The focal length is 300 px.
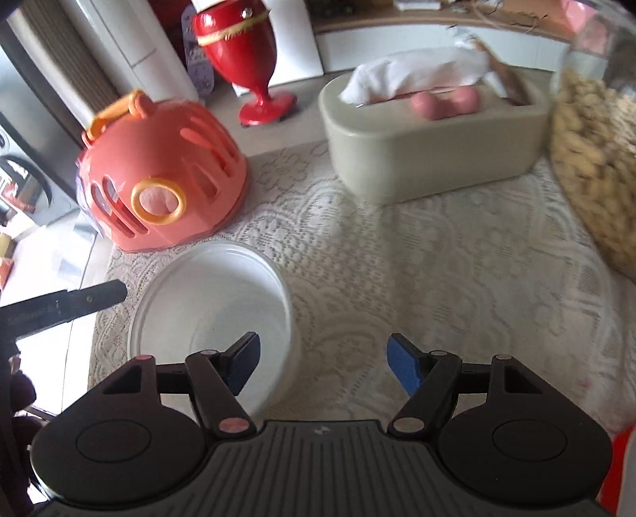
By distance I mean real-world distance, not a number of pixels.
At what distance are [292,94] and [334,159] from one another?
3.384ft

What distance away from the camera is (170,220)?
0.277 m

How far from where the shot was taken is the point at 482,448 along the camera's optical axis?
45 millimetres

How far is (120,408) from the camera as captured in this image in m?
0.053

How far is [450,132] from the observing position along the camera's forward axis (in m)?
0.215

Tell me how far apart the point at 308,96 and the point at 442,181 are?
109.2cm

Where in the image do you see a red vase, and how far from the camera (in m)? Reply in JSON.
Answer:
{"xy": [243, 52], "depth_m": 0.768}

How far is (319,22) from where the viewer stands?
100.4 centimetres

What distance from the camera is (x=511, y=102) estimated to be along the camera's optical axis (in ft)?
0.663

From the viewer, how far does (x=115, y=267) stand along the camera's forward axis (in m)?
0.359

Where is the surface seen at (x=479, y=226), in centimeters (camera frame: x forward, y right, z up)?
(27.0, 16.0, 4.3)

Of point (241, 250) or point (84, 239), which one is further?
point (84, 239)

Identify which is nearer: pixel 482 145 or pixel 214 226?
pixel 482 145

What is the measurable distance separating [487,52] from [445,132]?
0.103 m

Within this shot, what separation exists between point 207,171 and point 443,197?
0.249 m

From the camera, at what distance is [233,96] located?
1.284 meters

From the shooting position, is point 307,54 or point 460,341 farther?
point 307,54

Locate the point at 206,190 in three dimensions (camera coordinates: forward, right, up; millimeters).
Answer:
(284, -120, 81)
